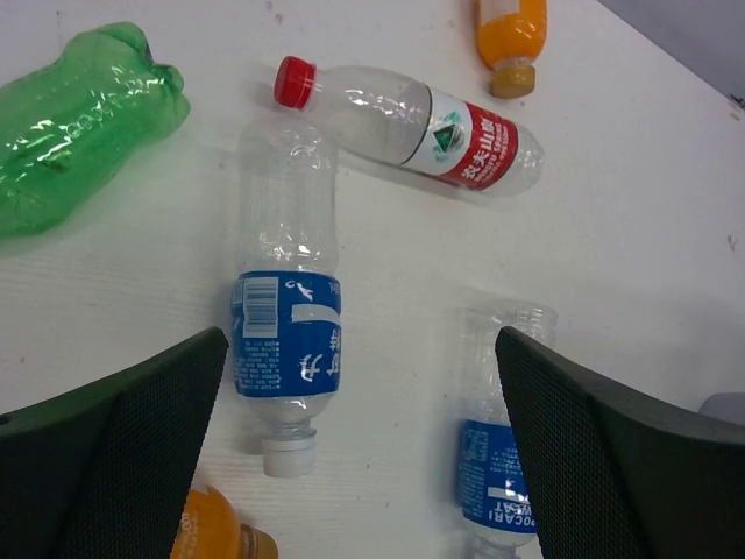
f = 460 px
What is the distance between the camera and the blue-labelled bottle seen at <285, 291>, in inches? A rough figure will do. 10 inches
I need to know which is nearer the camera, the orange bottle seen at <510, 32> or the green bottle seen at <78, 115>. the green bottle
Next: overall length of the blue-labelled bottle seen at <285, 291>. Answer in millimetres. 244 millimetres
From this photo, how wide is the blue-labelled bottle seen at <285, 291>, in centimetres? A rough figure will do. 6 centimetres
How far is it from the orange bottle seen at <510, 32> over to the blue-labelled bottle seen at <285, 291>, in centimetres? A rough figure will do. 33 centimetres
